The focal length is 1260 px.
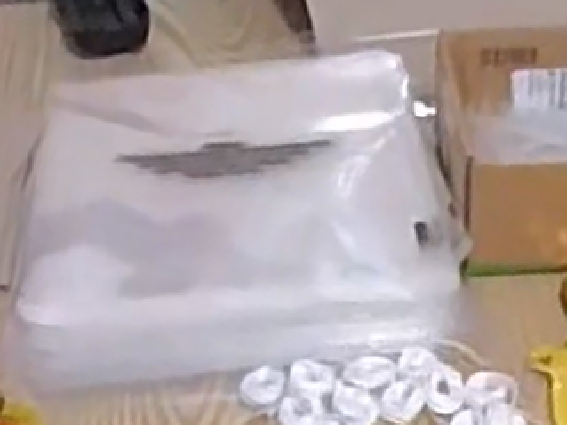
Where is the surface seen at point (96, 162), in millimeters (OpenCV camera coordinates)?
(-102, -27, 693)

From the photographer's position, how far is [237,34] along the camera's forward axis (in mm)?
822

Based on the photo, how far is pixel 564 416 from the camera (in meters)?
0.56

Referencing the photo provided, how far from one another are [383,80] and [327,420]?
24.7 centimetres

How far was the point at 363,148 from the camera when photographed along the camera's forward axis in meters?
0.69

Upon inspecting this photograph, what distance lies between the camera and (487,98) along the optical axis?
69.5 cm

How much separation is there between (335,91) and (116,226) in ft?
0.51

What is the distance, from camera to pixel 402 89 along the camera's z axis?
73.0 centimetres

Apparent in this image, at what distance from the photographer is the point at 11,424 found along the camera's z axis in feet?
1.85

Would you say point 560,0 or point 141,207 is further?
point 560,0

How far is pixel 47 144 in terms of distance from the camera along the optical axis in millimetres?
716

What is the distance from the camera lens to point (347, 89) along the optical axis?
72.8 centimetres

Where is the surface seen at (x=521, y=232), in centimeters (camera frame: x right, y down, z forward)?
(11.8, 1.0, 61.7)

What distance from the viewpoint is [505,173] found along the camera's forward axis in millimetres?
602

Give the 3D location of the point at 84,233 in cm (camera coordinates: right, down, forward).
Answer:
(-10.2, 1.1, 65.4)

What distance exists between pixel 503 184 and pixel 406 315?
79 mm

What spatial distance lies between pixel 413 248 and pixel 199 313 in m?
0.11

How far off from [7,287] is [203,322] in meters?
0.10

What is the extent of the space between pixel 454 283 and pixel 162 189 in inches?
6.67
